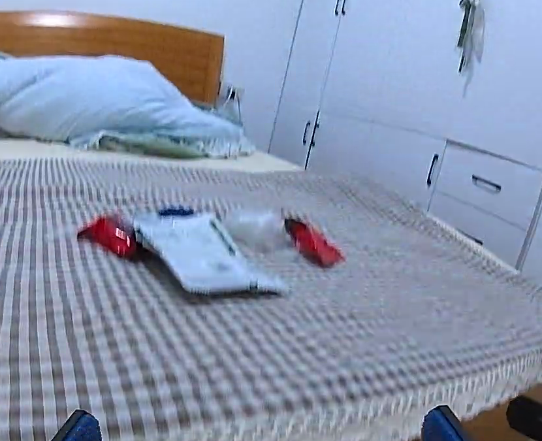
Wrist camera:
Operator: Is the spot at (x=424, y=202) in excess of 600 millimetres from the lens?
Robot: Yep
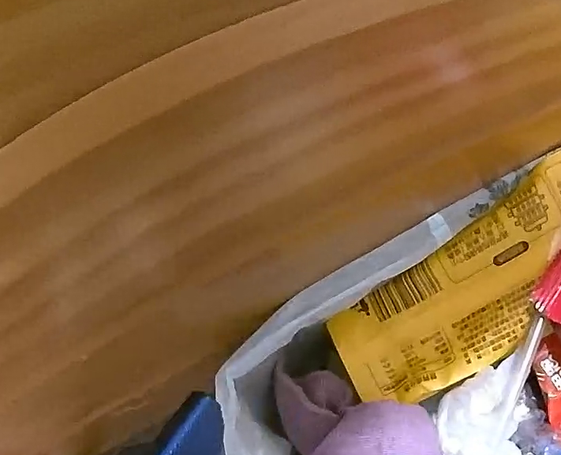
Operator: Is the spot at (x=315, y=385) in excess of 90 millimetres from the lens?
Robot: Yep
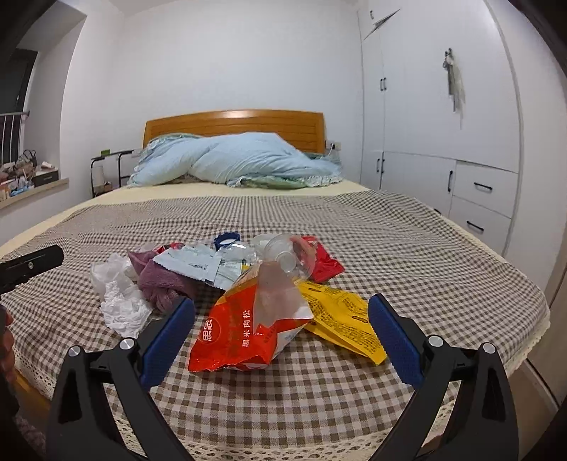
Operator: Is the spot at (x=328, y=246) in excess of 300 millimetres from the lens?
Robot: Yep
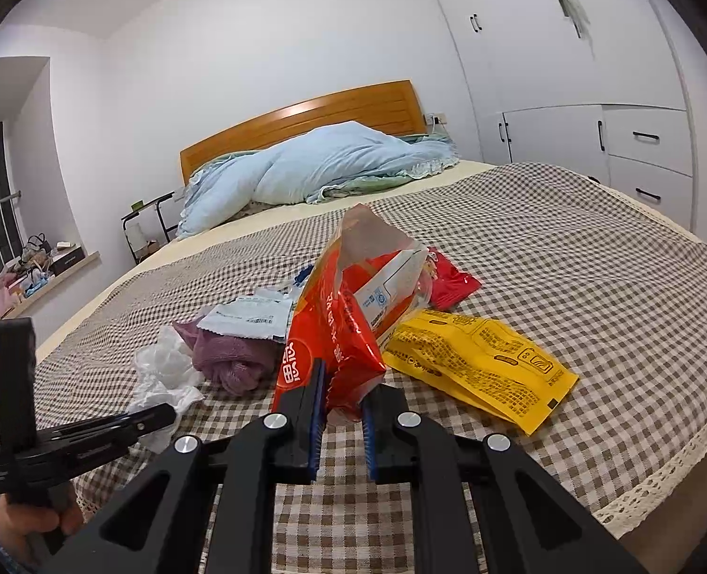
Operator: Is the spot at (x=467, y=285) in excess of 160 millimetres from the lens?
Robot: Yep
